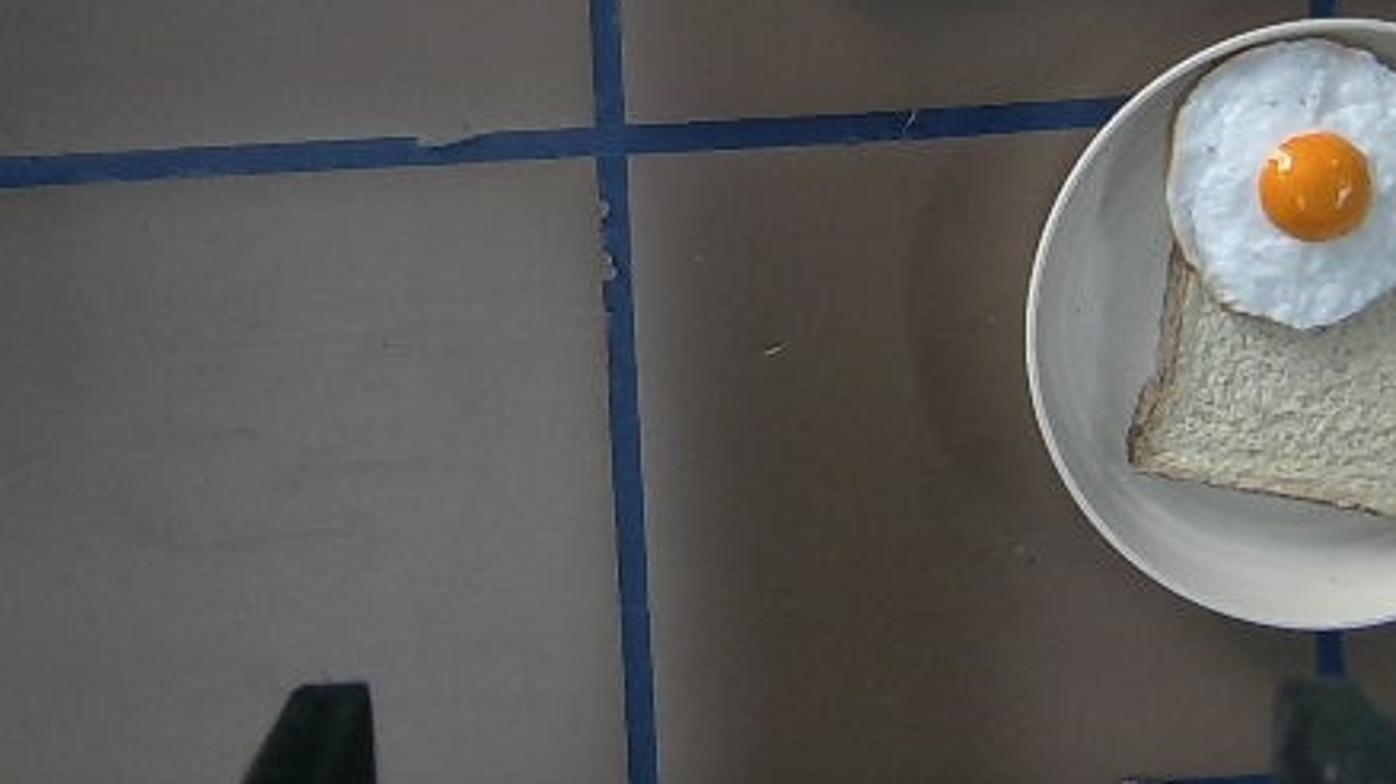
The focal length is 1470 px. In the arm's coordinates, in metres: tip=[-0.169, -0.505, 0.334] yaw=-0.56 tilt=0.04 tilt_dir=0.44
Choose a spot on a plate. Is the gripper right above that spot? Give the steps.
Plate: pixel (1088, 412)
Spot straight below the gripper: (713, 287)
Gap right in the image ≈ 0.125 m
Gap up in the image ≈ -0.042 m
Image right, in the arm's axes = (cos(yaw), sin(yaw)) = (cos(-0.56), sin(-0.56)) = (0.847, -0.531)
Image up, in the arm's axes = (-sin(yaw), cos(yaw)) = (0.531, 0.847)
Move = gap right × image right + gap up × image up = 0.125 × (0.847, -0.531) + (-0.042) × (0.531, 0.847) = (0.084, -0.102) m
Goal = tip + move = (-0.169, -0.505) + (0.084, -0.102) = (-0.085, -0.607) m
Distance to move = √(0.084² + (-0.102)²) = 0.132 m
Lined up (within 0.02 m)? 0.132 ≥ 0.02, so no
